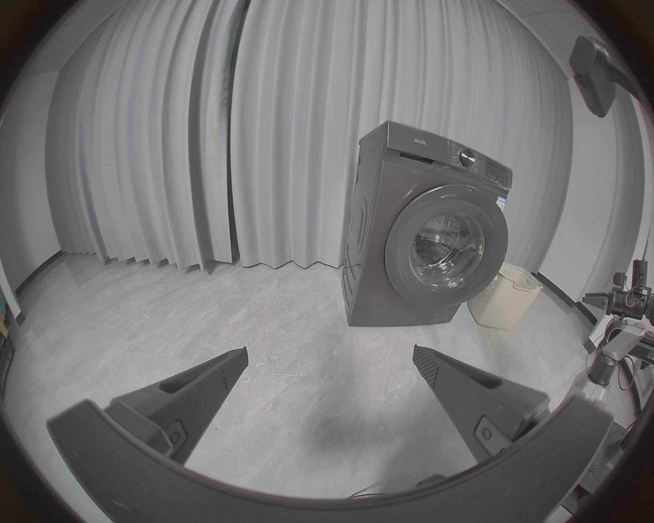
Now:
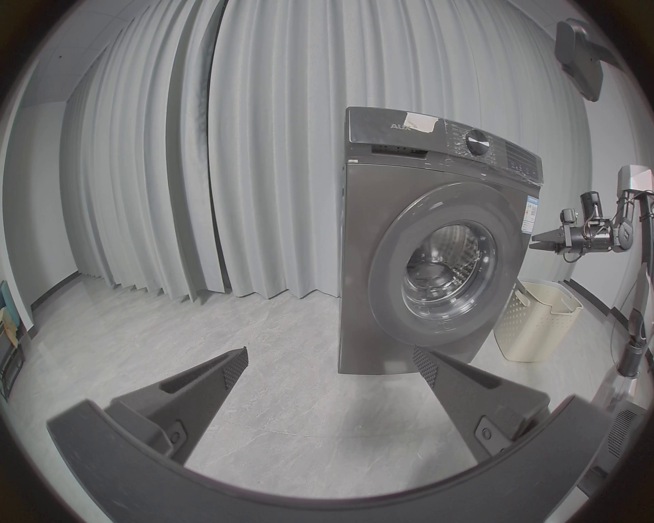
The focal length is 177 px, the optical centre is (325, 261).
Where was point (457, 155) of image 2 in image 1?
[453, 165]
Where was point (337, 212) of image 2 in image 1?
[345, 194]
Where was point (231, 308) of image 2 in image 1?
[240, 277]
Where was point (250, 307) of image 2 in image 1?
[258, 276]
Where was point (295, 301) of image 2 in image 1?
[300, 271]
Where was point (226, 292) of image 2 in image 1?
[233, 263]
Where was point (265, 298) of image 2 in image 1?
[272, 268]
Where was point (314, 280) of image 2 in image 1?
[318, 253]
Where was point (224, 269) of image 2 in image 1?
[234, 241]
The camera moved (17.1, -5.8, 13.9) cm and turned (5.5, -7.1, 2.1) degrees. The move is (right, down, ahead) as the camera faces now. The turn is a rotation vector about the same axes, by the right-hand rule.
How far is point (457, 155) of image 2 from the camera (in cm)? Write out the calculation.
Same point in image 1: (453, 165)
Lens distortion: too large to triangulate
Depth ~ 28.7 cm
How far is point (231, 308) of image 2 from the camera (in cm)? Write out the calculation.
Same point in image 1: (240, 277)
Lens distortion: too large to triangulate
Depth ~ 99.9 cm
